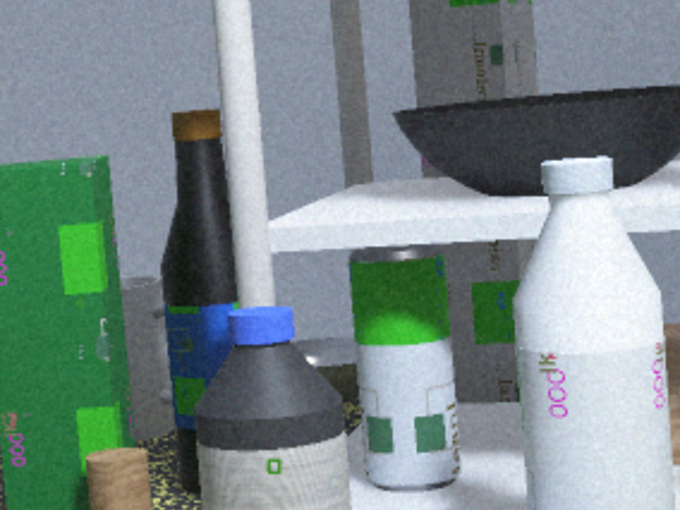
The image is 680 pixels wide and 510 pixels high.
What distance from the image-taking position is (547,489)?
2.538ft

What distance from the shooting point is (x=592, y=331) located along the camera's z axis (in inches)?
29.67

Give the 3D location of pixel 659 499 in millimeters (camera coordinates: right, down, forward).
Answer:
(137, 106, 770)

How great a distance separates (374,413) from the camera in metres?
0.963

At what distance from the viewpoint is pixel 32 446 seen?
0.979 metres

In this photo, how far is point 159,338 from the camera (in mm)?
1219

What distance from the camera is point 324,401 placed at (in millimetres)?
780

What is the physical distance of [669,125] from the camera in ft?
3.095

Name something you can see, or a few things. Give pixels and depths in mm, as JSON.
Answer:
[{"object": "box", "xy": [53, 331], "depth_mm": 971}]

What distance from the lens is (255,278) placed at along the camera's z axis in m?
0.911
